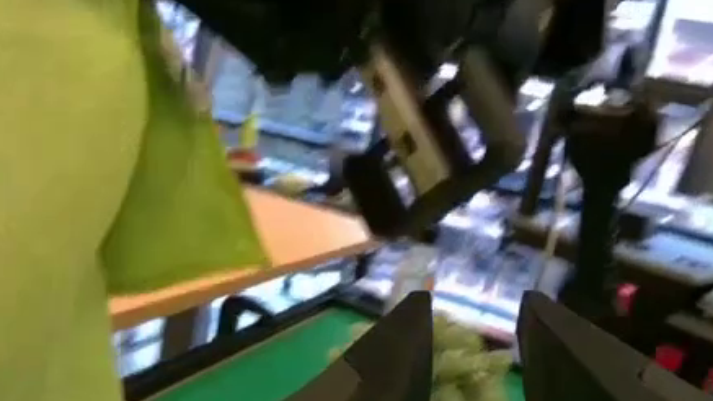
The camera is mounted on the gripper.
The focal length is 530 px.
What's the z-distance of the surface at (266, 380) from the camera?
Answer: About 0.571 meters.
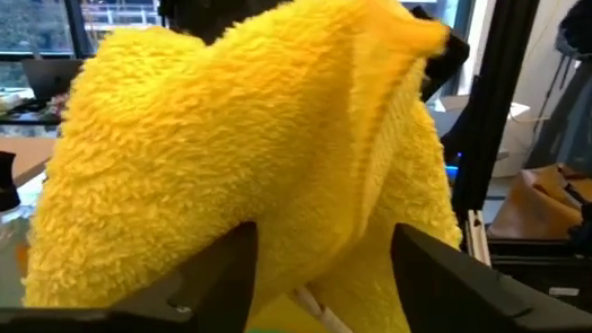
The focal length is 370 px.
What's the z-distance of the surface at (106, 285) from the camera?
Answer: About 0.084 meters.
